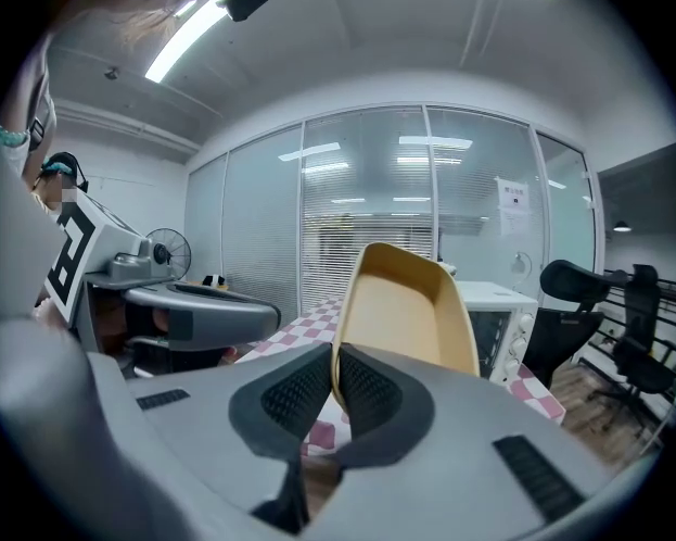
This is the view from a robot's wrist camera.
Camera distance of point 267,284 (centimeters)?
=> 151.0
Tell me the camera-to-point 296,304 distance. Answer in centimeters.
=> 144.0
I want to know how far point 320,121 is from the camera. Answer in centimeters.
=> 116.6
